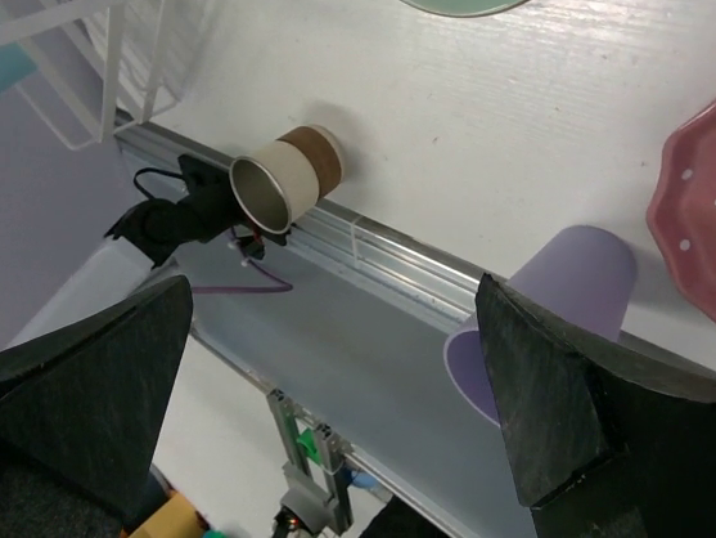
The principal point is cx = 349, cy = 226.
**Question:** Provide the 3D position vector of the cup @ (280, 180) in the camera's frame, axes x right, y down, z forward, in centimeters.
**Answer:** -5.7, -3.8, 42.2

